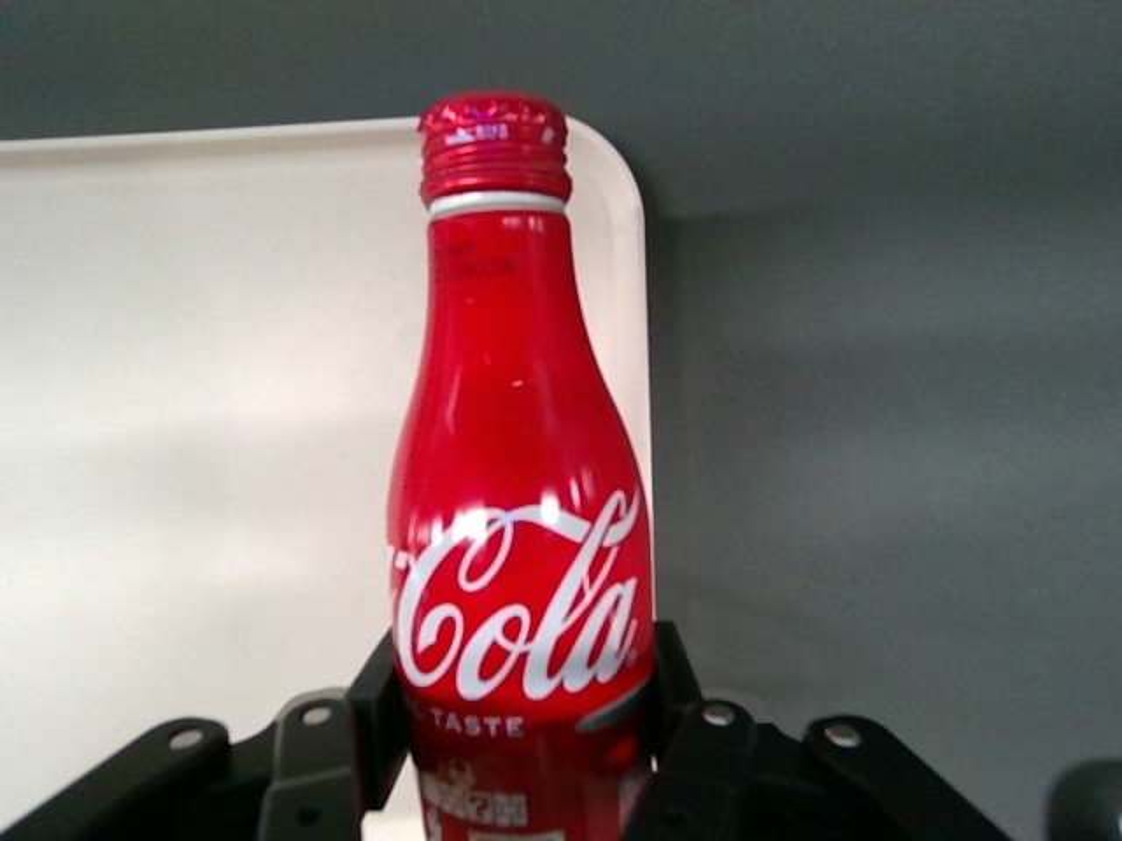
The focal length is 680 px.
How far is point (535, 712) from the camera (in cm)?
10.9
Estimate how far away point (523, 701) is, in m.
0.11
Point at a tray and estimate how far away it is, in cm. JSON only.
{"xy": [213, 289], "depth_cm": 22.0}
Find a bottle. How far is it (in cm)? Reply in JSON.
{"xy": [519, 526], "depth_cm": 10.7}
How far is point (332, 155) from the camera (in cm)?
21.3
